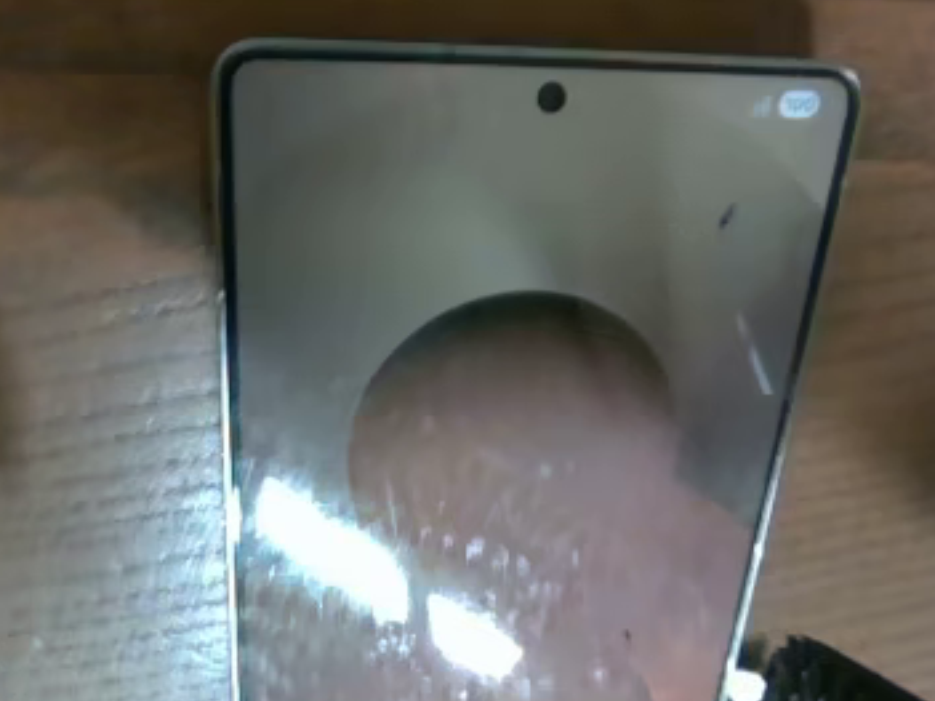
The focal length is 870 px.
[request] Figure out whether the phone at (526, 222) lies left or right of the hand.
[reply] right
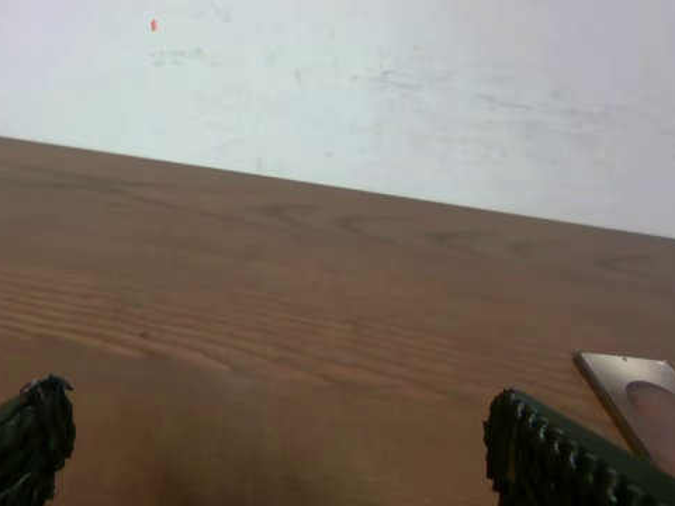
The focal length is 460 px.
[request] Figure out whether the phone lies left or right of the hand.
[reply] right
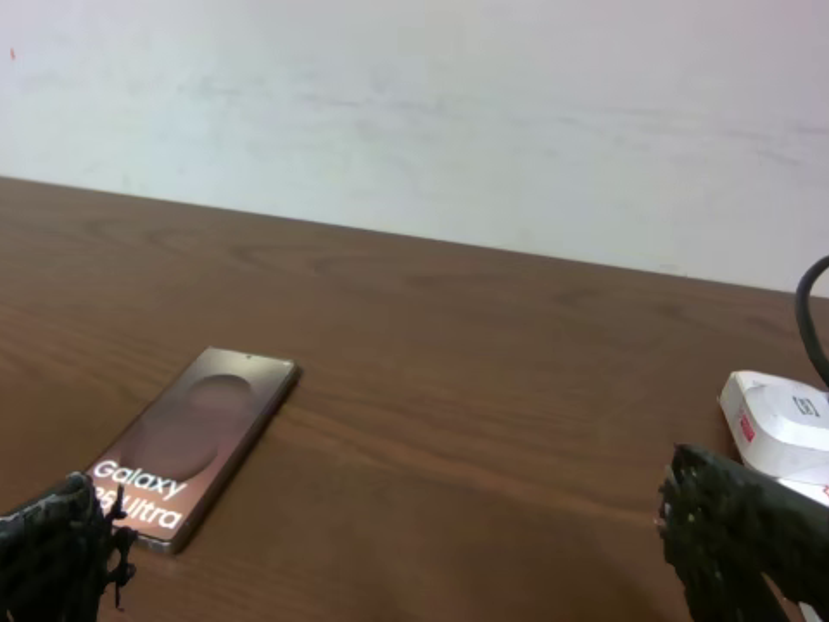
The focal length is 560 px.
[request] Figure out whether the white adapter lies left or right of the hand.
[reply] right
